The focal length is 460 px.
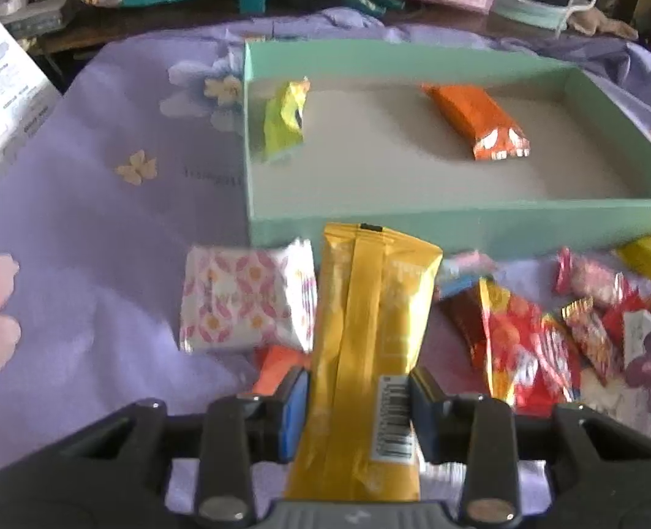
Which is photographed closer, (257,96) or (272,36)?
(257,96)

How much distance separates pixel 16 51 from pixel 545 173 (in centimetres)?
68.9

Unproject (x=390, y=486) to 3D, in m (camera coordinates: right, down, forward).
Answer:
(0.019, 0.068, 0.127)

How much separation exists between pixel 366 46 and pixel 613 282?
0.313 meters

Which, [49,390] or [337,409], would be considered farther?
[49,390]

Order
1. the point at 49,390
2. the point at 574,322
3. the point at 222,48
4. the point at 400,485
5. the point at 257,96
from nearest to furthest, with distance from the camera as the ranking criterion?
the point at 400,485
the point at 49,390
the point at 574,322
the point at 257,96
the point at 222,48

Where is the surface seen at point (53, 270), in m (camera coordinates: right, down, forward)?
(-0.196, 0.004, 0.285)

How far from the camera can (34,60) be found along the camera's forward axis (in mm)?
519

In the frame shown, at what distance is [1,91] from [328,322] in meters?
0.565

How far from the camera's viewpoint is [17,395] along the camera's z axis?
226 millimetres

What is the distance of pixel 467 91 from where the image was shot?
42.1 centimetres

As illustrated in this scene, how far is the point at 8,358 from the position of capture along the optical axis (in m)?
0.240

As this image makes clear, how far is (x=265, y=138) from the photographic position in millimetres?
354

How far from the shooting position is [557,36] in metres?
0.582

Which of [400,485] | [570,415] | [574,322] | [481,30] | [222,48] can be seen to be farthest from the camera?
[481,30]

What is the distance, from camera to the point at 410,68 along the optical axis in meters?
0.434

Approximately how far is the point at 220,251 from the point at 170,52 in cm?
34.7

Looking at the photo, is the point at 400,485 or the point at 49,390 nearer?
the point at 400,485

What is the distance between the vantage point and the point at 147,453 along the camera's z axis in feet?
0.241

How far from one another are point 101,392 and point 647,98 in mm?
770

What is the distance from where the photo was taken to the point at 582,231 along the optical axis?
0.990ft

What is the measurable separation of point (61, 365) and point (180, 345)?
8.0 centimetres

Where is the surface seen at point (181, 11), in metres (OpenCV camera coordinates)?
(-0.213, -0.362, 0.562)
